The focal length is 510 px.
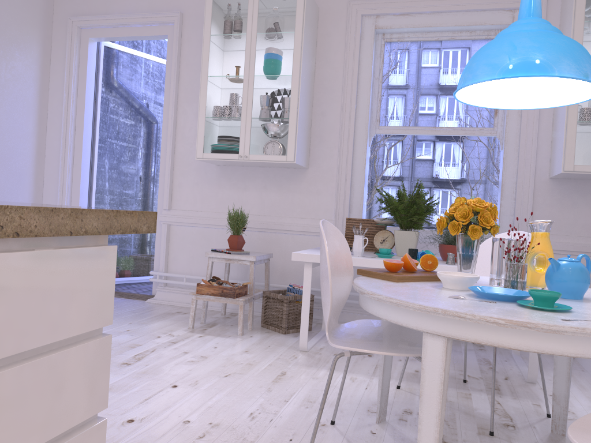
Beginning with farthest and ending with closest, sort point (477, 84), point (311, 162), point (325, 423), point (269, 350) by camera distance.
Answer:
point (311, 162) → point (269, 350) → point (477, 84) → point (325, 423)

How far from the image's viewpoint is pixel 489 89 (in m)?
2.38

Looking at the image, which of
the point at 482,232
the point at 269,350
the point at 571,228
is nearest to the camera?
the point at 482,232

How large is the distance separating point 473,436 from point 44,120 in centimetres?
454

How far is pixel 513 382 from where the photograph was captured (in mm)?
2852

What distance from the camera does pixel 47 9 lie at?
479 centimetres

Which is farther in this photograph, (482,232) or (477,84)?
(477,84)

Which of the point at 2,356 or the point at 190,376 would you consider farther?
the point at 190,376

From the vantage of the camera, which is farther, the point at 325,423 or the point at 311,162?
the point at 311,162

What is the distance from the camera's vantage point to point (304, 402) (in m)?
2.33

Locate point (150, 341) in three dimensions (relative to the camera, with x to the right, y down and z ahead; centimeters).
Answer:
(-91, 75, 322)

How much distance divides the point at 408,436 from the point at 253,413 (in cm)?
64

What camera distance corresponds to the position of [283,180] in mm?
4239

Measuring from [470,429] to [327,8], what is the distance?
10.8 ft

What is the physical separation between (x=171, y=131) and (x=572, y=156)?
3.13 m

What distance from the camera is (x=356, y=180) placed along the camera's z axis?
4.11 metres

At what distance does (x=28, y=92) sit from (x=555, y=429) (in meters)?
4.77

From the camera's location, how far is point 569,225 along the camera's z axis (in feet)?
12.0

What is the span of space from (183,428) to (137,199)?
3789 mm

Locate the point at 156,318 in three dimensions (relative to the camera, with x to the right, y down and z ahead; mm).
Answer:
(-1050, 736, 3871)

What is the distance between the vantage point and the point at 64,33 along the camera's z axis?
4830 millimetres

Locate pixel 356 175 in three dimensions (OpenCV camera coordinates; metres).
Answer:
(0.49, -0.37, 4.11)

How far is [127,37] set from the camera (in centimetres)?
474
